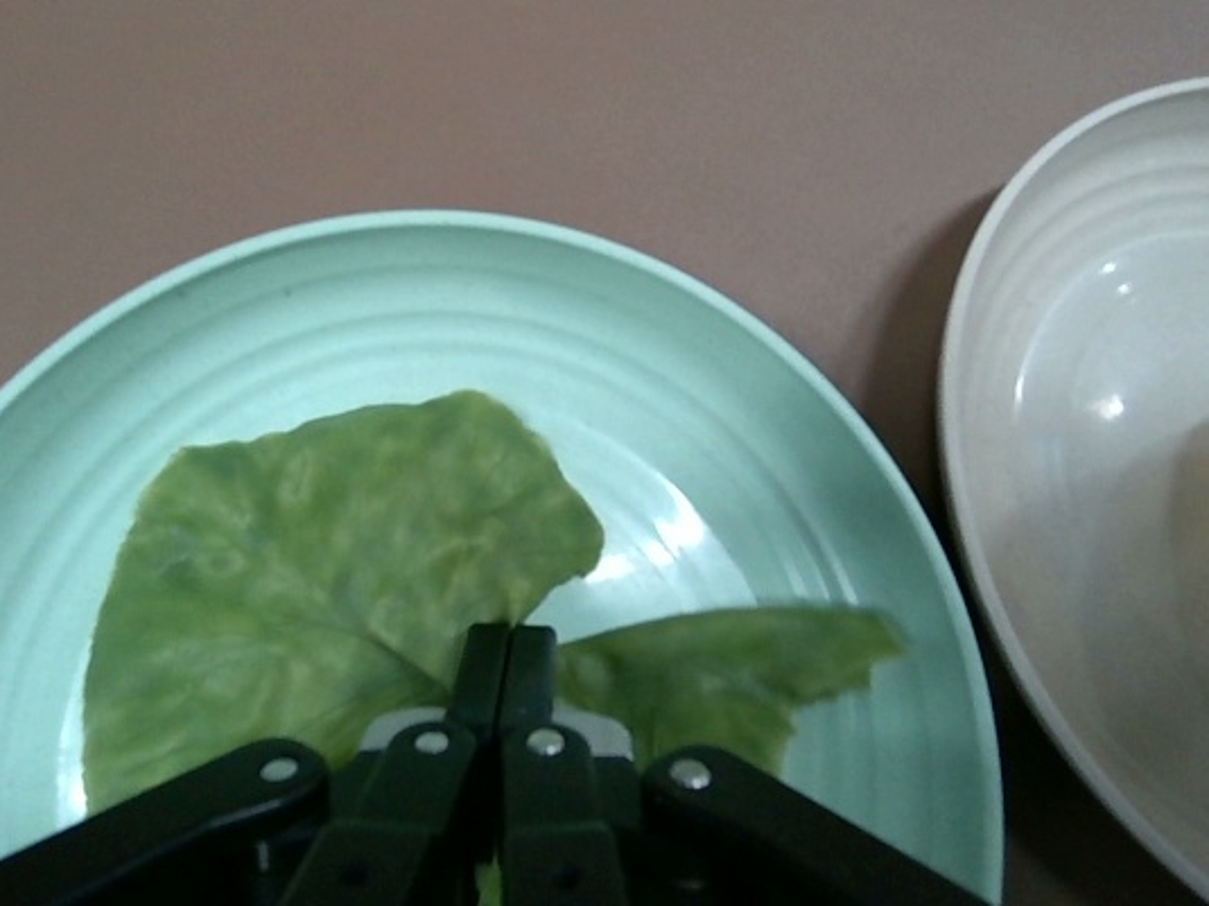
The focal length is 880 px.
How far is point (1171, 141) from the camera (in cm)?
20.7
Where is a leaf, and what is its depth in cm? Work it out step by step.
Location: (303, 577)
Edge pixels: (96, 633), (599, 541)
Span in the image = √((599 - 96)² + (633 - 541)²) = 511 px
Real span ≈ 9.5 cm
Depth = focal length · real span / span in the image = 880 · 9.5 / 511 = 16.4 cm
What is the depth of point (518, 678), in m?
0.142
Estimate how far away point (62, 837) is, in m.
0.102
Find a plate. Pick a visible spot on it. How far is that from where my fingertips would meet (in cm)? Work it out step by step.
Where the fingertips would meet: at (510, 704), depth ≈ 16.4 cm
Plate: at (1112, 328), depth ≈ 20.6 cm
Ahead = object depth - fingertip depth = 20.6 - 16.4 = 4.2 cm
Right of the fingertips ≈ 14.0 cm
Down from the fingertips ≈ -7.3 cm
Straight-line distance = √(ahead² + right² + down²) = √(4.2² + 14.0² + (-7.3)²) = 16.3 cm
